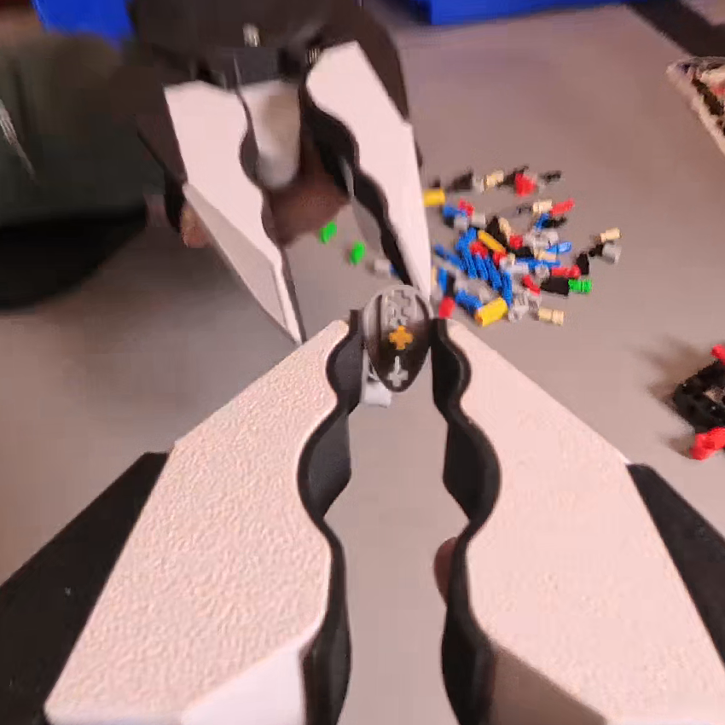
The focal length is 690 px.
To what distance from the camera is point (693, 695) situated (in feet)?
0.204

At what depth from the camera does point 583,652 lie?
0.067m

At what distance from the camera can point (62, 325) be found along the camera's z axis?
375 millimetres

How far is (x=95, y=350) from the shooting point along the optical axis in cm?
35.9

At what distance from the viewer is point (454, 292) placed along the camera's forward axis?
14.21 inches

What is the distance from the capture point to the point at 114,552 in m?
0.081

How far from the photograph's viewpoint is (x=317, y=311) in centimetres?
36.4

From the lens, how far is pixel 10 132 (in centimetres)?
36.4

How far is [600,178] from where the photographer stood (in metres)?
0.425
